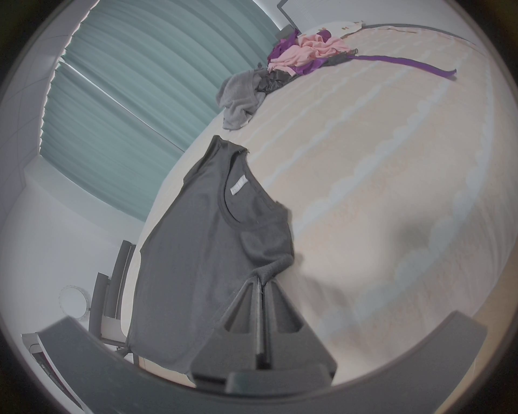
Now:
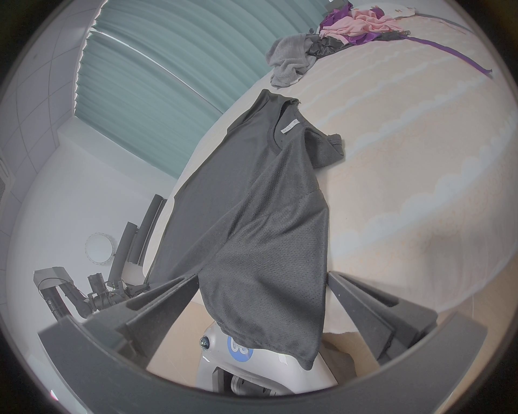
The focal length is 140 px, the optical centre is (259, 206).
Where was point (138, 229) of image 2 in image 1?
[109, 280]
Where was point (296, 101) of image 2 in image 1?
[245, 151]
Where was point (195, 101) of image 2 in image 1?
[156, 141]
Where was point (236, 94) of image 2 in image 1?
[195, 132]
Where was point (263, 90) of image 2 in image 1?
[214, 137]
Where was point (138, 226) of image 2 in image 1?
[110, 277]
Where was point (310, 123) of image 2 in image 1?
[258, 182]
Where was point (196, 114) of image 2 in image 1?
[157, 154]
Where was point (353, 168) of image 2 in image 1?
[302, 249]
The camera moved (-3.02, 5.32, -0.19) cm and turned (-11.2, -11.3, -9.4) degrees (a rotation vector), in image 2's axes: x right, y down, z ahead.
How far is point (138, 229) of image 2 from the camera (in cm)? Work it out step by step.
Same point in image 1: (109, 280)
Lens distortion: too large to triangulate
Depth by eye ≈ 176.5 cm
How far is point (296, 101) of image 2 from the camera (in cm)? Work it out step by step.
Same point in image 1: (245, 151)
Lens distortion: too large to triangulate
Depth by eye ≈ 22.7 cm
